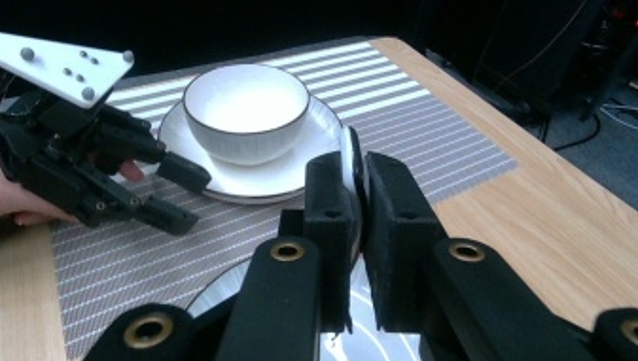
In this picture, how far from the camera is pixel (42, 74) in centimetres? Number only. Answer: 21.7
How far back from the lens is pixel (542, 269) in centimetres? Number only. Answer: 35.8
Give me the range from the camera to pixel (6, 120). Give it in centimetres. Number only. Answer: 24.7
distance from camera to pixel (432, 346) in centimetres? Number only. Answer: 7.3
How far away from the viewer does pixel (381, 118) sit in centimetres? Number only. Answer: 49.1
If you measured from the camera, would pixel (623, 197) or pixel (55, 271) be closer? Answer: pixel (55, 271)
